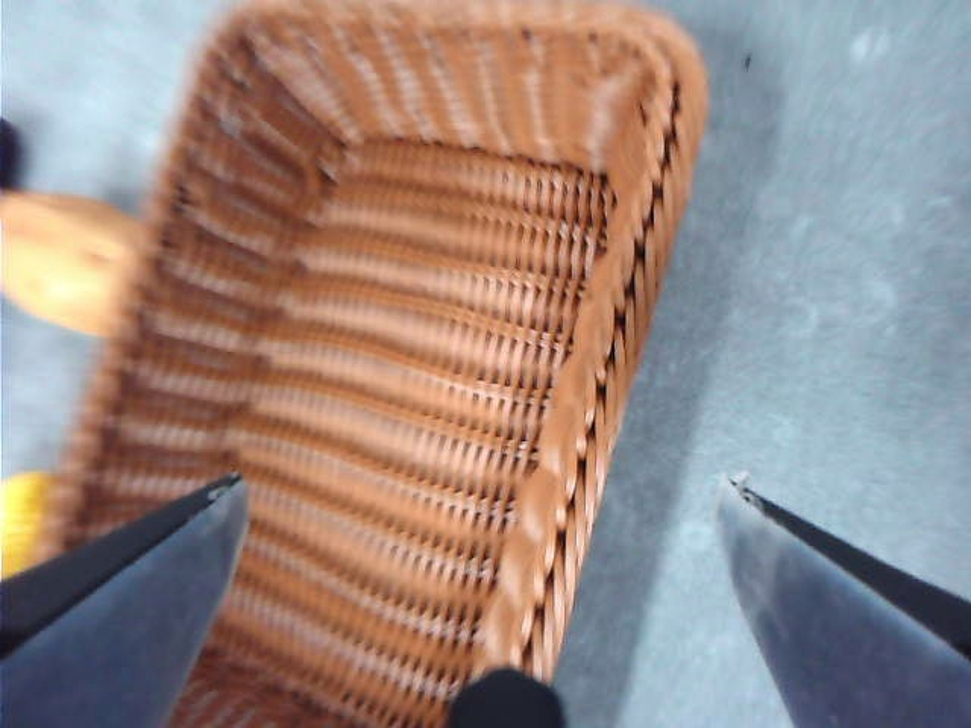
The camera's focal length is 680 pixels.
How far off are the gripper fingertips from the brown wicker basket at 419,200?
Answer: 0.175 m
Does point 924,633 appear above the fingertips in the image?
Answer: no
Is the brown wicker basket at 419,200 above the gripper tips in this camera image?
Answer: yes
